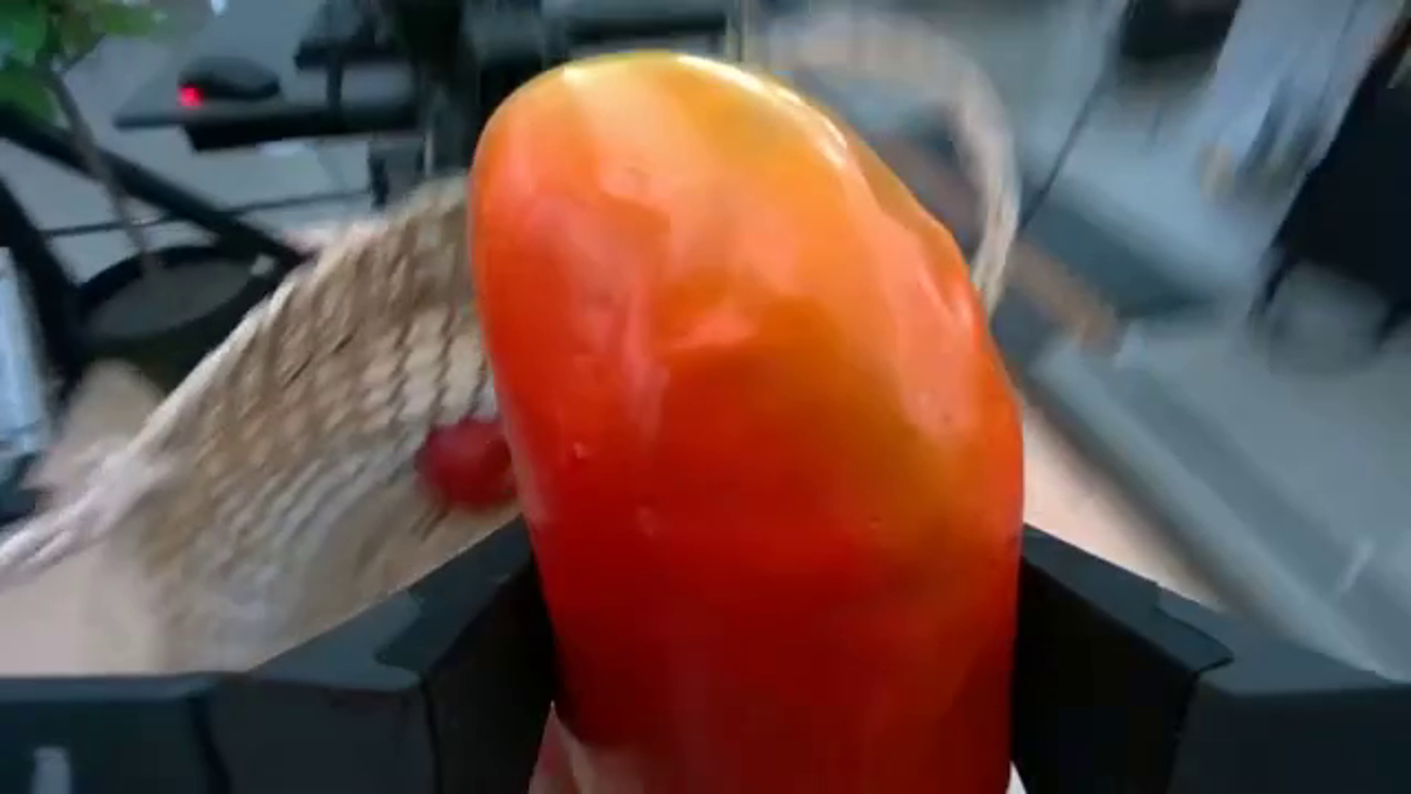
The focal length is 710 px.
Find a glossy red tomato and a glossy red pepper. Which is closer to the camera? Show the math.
Glossy red tomato: pixel (464, 462), depth ≈ 43.8 cm
Glossy red pepper: pixel (761, 415), depth ≈ 6.7 cm
Compare the depths: 6.7 < 43.8
Answer: glossy red pepper
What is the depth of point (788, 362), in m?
0.066
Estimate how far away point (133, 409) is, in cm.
55.1
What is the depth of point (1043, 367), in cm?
54.7
